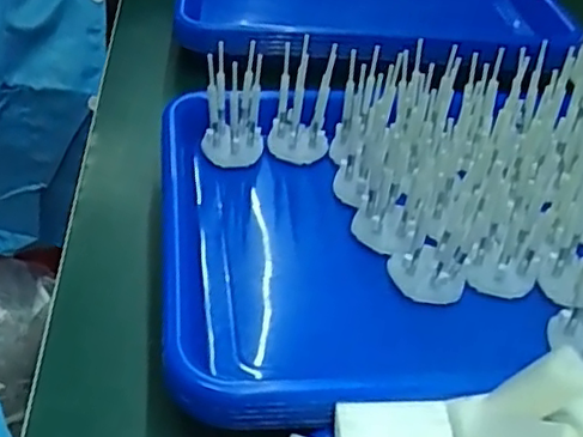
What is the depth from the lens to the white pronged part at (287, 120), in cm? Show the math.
Edges: (308, 35), (281, 161)
Actual span across the line of sight ≈ 8.1 cm
Span in the image = √((308 − 281)² + (161 − 35)²) = 129 px
Focal length ≈ 740 px
Distance from the camera = focal length × actual span / span in the image = 740 × 8.1 / 129 = 46.5 cm
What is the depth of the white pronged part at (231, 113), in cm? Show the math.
Edges: (221, 42), (222, 168)
Actual span across the line of sight ≈ 7.9 cm
Span in the image = √((222 − 221)² + (168 − 42)²) = 126 px
Distance from the camera = focal length × actual span / span in the image = 740 × 7.9 / 126 = 46.4 cm
